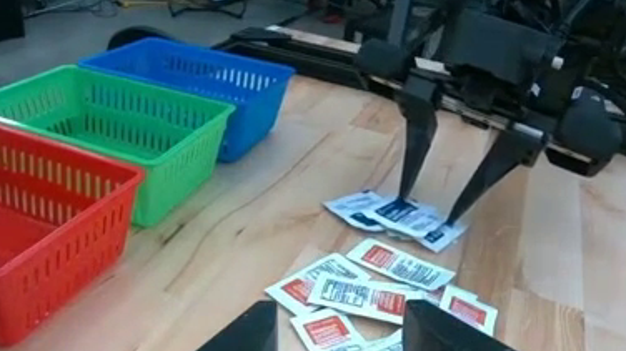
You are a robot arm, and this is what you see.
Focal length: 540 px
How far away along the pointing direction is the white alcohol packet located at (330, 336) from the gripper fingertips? 0.155 m
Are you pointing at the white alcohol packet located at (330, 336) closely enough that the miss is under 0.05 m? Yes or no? no
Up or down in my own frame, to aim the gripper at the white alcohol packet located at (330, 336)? down
